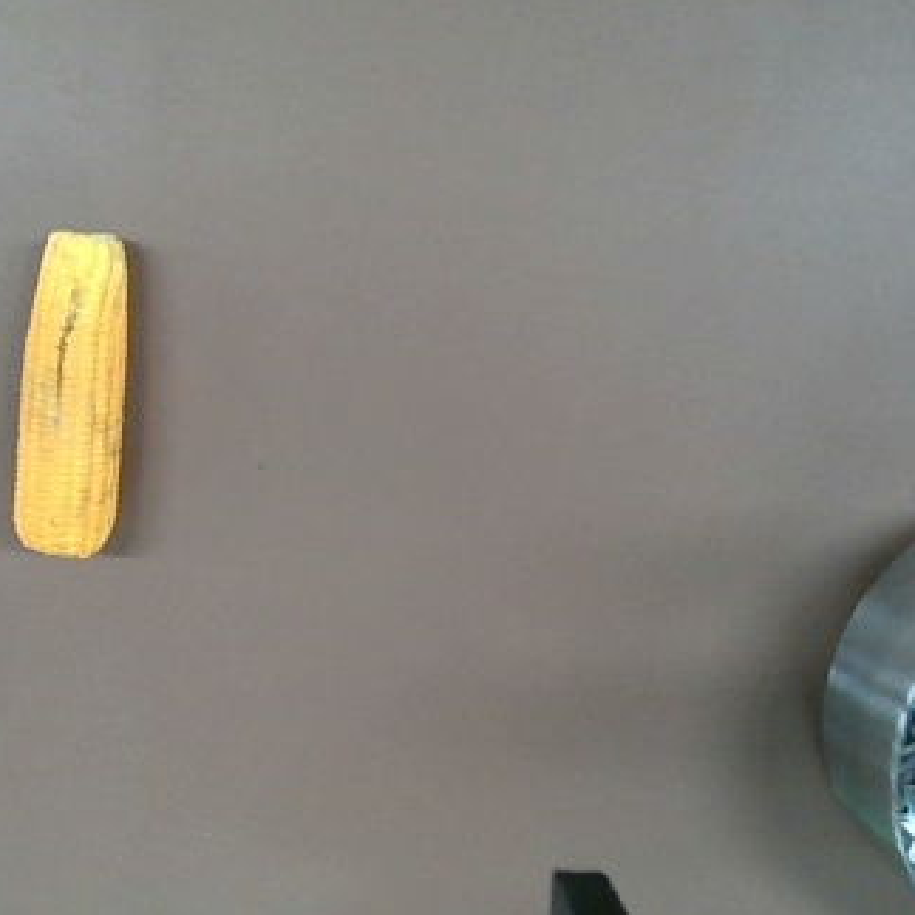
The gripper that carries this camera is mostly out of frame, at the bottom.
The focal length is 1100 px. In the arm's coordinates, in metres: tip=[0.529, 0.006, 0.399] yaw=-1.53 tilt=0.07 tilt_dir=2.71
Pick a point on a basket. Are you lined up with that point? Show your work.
Basket: at (896, 701)
Where the gripper would land: (307, 471)
Error right in the picture ≈ 0.272 m
Error up in the picture ≈ -0.098 m
Picture right, in the arm's axes = (cos(yaw), sin(yaw)) = (cos(-1.53), sin(-1.53)) = (0.041, -0.999)
Picture up, in the arm's axes = (-sin(yaw), cos(yaw)) = (0.999, 0.041)
Move = error right × picture right + error up × picture up = 0.272 × (0.041, -0.999) + (-0.098) × (0.999, 0.041) = (-0.087, -0.276) m
Target = tip + move = (0.529, 0.006) + (-0.087, -0.276) = (0.442, -0.270) m
Length of the move = √((-0.087)² + (-0.276)²) = 0.289 m
Lined up (within 0.02 m)? 0.289 ≥ 0.02, so no
